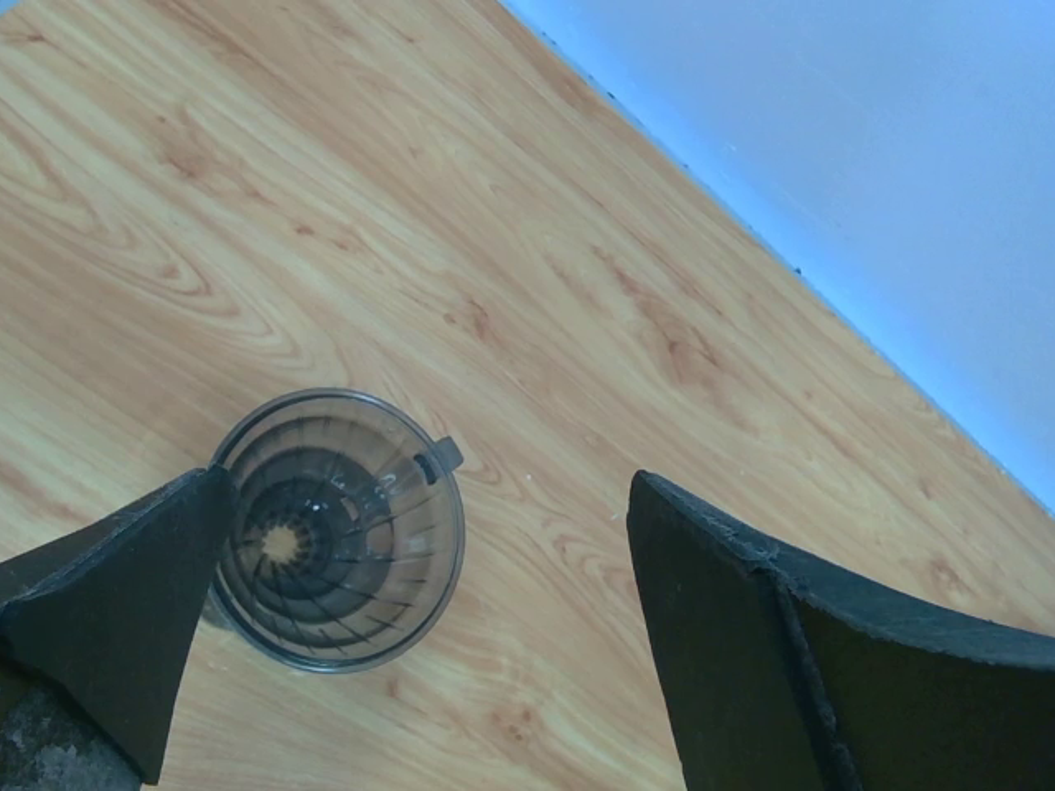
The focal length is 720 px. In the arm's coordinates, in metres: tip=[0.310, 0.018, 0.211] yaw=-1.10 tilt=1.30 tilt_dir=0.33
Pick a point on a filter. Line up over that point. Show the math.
Filter: pixel (345, 542)
Spot straight below the gripper: (220, 587)
Offset right in the image: about 0.048 m
Offset up in the image: about 0.019 m
Image right, in the arm's axes = (cos(yaw), sin(yaw)) = (cos(-1.10), sin(-1.10)) = (0.454, -0.891)
Image up, in the arm's axes = (-sin(yaw), cos(yaw)) = (0.891, 0.454)
Move = offset right * image right + offset up * image up = 0.048 * (0.454, -0.891) + 0.019 * (0.891, 0.454) = (0.039, -0.034) m
Goal = tip + move = (0.310, 0.018) + (0.039, -0.034) = (0.349, -0.016) m
Distance to move = sqrt(0.039^2 + (-0.034)^2) = 0.052 m
Lined up before moving (within 0.02 m)? 0.052 >= 0.02, so no
